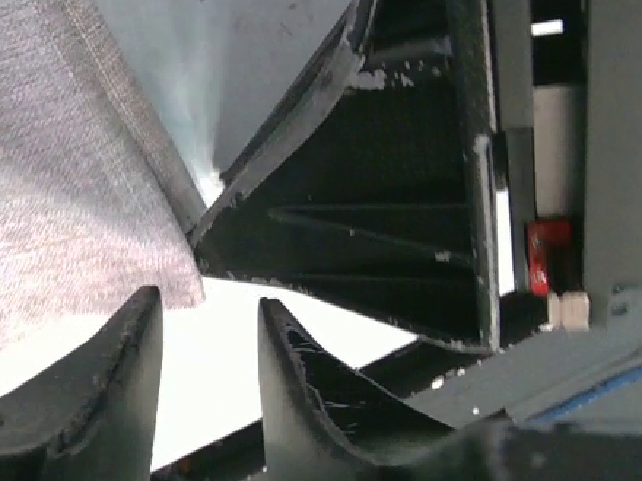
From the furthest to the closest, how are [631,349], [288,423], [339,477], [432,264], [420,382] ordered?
[631,349] > [420,382] > [432,264] > [288,423] > [339,477]

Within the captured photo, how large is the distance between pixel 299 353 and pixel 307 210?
0.045 m

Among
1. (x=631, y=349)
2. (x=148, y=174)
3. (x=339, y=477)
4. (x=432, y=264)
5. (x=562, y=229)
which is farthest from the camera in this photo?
(x=631, y=349)

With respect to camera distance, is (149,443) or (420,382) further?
(420,382)

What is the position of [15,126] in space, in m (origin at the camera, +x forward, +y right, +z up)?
(0.155, -0.081, 0.031)

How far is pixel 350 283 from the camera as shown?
5.97 inches

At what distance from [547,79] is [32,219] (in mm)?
136

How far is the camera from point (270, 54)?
17.7 cm

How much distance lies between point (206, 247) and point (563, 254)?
0.273ft

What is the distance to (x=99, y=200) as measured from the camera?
0.172 m

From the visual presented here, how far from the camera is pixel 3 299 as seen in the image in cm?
18.0

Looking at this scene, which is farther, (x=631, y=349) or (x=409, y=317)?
(x=631, y=349)

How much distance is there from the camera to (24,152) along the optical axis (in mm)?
159

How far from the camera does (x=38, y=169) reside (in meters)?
0.162

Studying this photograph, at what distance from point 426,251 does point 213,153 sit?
0.080 metres

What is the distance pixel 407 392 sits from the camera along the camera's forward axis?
0.279 meters

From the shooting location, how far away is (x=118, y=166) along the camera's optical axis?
170 mm

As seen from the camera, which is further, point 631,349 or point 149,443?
point 631,349

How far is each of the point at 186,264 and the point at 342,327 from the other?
0.248 feet

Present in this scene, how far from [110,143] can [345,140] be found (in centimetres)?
7.5

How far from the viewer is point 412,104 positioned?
0.116m

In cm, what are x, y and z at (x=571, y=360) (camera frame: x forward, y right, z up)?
(30.8, 11.2, -5.5)

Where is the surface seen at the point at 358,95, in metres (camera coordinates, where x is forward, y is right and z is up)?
(0.116, 0.006, 0.026)
